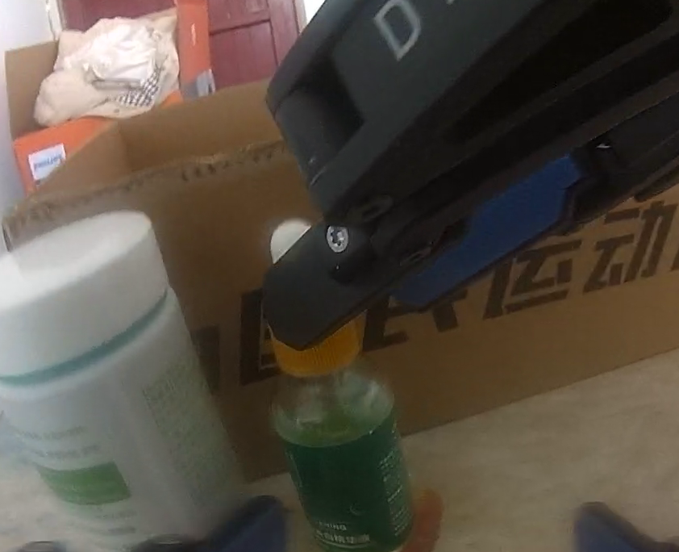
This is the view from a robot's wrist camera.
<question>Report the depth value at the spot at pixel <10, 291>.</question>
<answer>Looks like 11.3 centimetres.</answer>
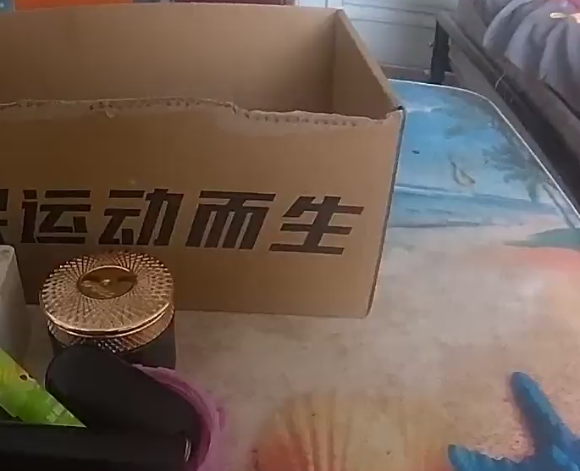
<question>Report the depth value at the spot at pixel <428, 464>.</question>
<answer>Looks like 23.6 centimetres.</answer>
